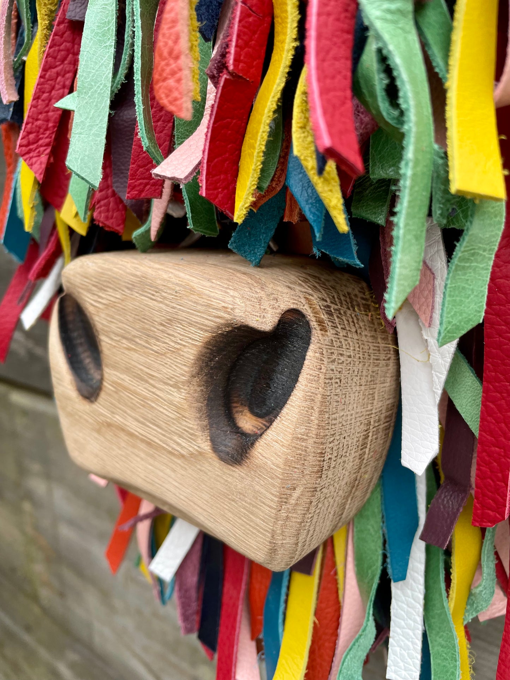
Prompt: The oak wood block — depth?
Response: 20.6 cm

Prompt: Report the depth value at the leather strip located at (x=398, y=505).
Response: 22.2 cm

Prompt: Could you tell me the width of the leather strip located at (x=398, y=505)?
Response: 1.1 cm

